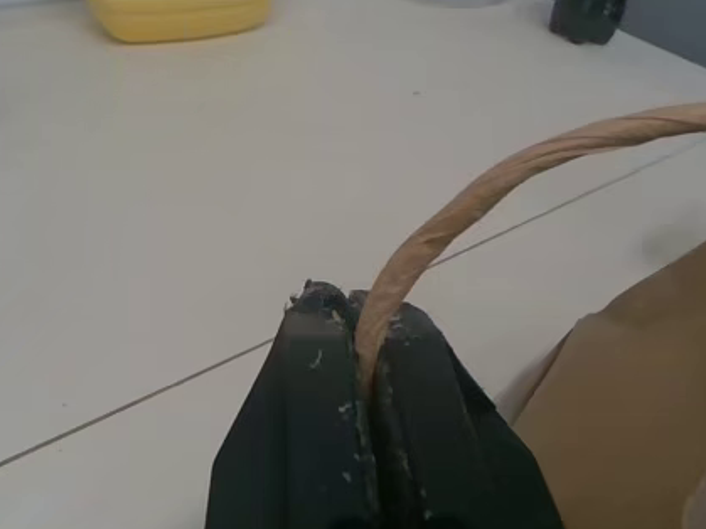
Determine whether point (353,351) is positioned farther from the camera than point (592,14). Yes or no? Answer: No
What is the distance between the camera and point (197,49)? Roughly is fine. Answer: Around 490 mm
Depth estimate for point (395,464), please. Roughly is fine. Answer: Around 64 mm
